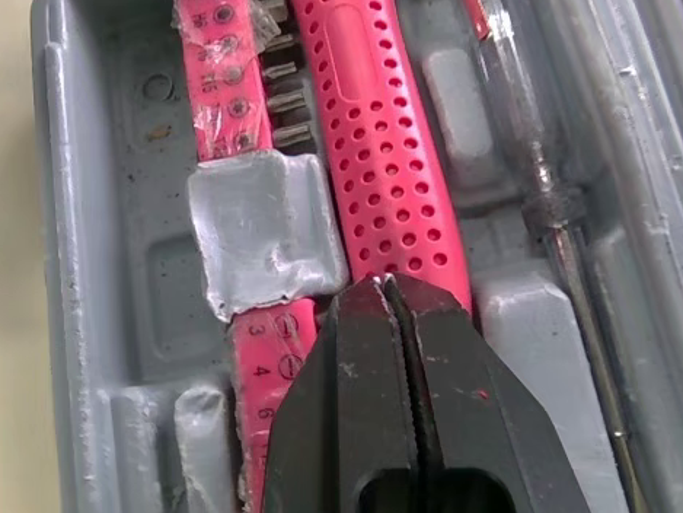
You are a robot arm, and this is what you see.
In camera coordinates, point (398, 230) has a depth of 10.7 cm.
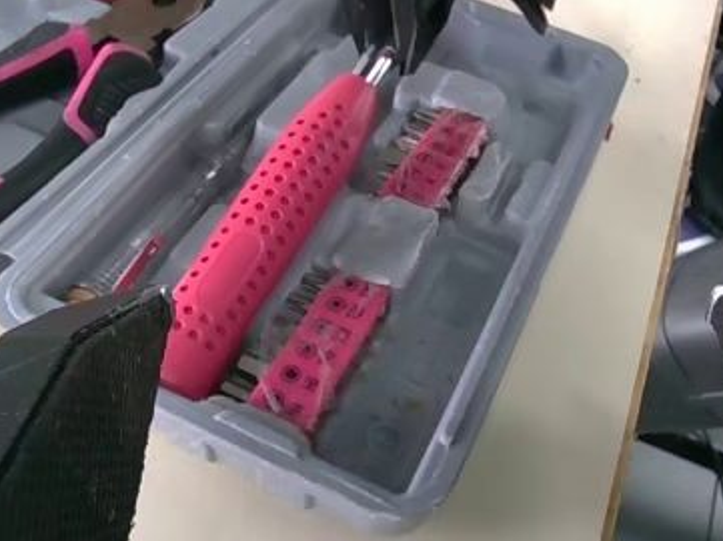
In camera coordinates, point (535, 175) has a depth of 24.7 cm.
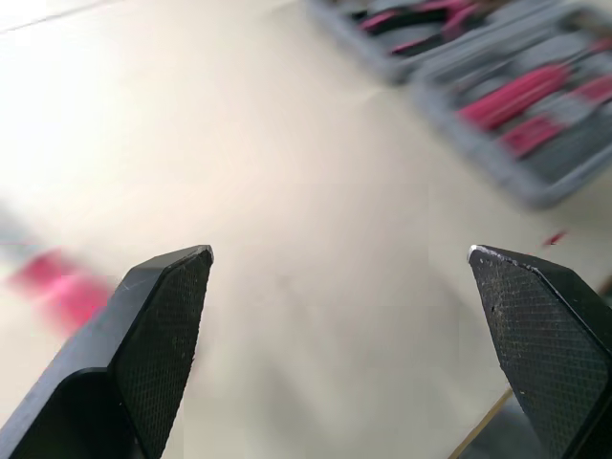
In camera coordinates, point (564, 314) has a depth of 6.5 cm.
